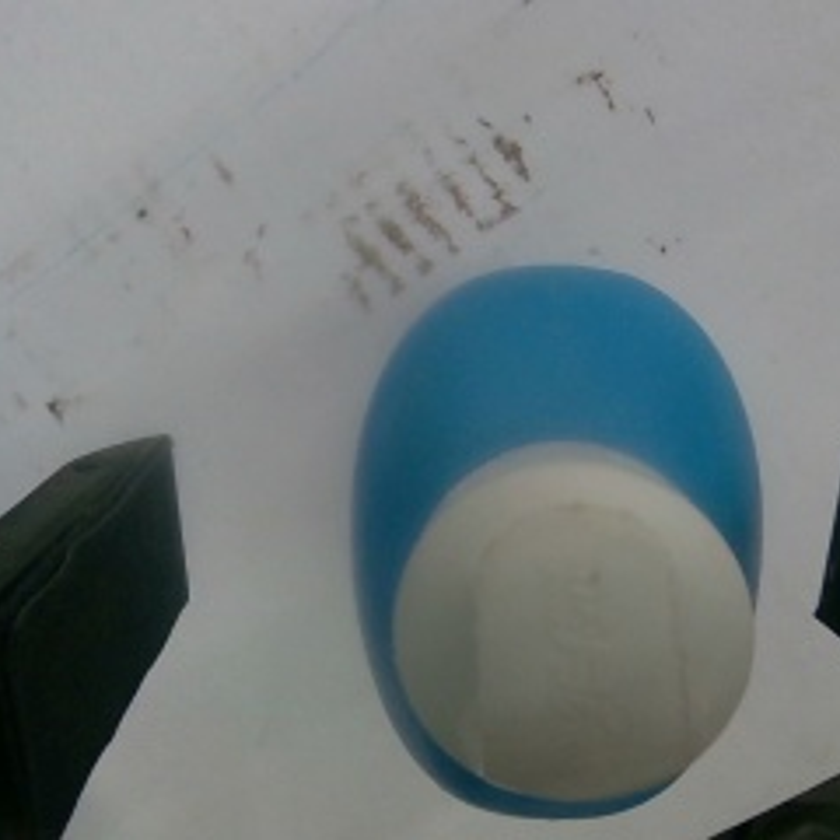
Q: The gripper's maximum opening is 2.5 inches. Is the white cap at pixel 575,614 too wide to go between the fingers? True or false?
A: False
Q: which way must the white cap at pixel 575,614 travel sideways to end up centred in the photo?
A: left
